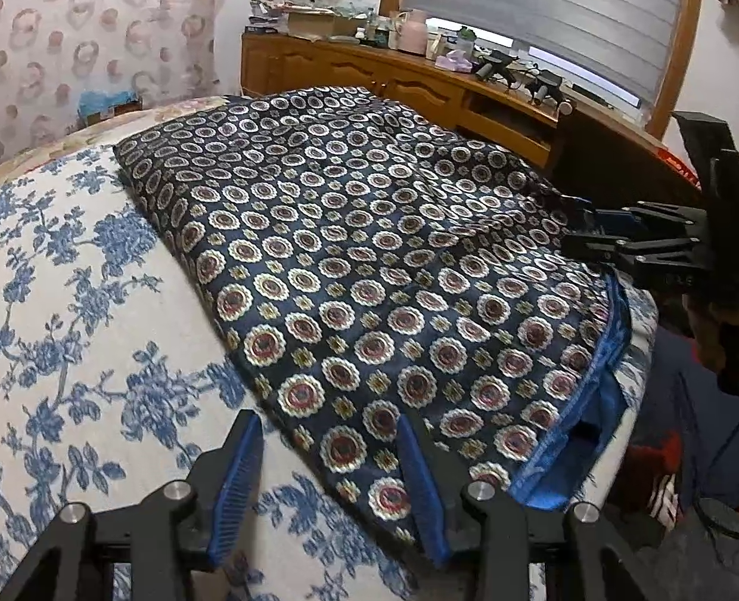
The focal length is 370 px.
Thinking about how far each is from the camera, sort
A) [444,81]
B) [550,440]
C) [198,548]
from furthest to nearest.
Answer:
[444,81], [550,440], [198,548]

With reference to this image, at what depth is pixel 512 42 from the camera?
1.285 m

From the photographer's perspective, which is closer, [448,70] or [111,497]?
[111,497]

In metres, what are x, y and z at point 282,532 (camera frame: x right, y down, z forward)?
(-0.026, 0.073, 0.096)

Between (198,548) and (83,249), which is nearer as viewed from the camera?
(198,548)

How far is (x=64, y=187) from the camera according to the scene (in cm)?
20.8

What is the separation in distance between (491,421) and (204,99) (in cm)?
155.4

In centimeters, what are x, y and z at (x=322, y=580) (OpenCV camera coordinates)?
(-1.2, 8.6, 8.8)

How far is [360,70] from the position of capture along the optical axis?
135.0 cm

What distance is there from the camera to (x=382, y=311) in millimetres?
159

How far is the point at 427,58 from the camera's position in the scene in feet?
4.499

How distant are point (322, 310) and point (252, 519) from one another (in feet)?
0.284

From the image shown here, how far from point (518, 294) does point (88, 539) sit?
0.195 meters

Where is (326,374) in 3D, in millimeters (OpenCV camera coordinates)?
(-15, 27, 130)

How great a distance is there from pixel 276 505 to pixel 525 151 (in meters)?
1.259

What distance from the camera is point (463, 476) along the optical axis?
0.270ft

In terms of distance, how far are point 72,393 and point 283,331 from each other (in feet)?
0.307

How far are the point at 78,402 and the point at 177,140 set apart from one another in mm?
193

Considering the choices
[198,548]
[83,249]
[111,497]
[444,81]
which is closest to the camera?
[198,548]

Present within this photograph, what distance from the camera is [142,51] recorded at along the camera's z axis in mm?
1303

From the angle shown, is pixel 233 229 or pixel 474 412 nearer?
pixel 474 412

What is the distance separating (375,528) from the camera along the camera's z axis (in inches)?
4.08

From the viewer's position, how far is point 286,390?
124mm
